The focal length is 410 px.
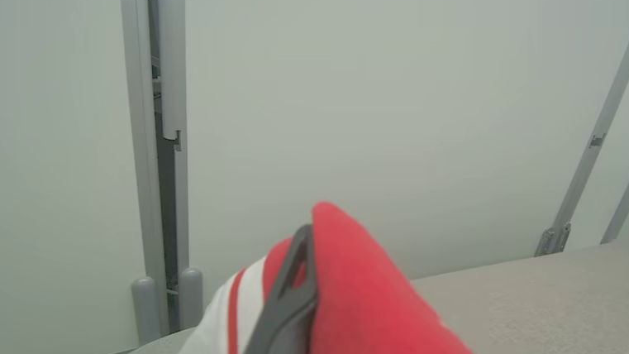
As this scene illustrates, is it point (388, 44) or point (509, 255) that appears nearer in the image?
point (388, 44)

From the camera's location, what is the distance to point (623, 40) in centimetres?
95.2

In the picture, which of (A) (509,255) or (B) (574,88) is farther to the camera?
(A) (509,255)

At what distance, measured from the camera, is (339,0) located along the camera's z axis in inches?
25.39

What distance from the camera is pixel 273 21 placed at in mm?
619

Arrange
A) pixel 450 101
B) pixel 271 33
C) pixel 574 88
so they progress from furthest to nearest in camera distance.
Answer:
pixel 574 88 > pixel 450 101 > pixel 271 33

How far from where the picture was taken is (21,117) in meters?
0.534

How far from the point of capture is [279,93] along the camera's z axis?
2.194 ft

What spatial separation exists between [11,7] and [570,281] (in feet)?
2.739

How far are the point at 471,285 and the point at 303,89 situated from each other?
404 mm

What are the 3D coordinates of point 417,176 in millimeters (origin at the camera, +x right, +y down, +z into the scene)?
(222, -1, 868)

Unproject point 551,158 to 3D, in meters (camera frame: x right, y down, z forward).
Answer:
(0.617, -0.050, 1.033)

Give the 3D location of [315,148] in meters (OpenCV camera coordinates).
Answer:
(0.001, -0.051, 0.736)

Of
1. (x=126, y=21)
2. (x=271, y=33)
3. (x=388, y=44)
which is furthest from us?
(x=388, y=44)

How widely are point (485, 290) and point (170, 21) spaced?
571 millimetres

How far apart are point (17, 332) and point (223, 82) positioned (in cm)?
52.5

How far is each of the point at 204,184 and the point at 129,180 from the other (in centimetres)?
11.4

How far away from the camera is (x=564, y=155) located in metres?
1.051

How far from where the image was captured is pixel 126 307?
704 mm

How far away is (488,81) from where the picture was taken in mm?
833

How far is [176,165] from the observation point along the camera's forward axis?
645 mm

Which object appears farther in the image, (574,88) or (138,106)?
(574,88)

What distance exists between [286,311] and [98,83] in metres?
0.581
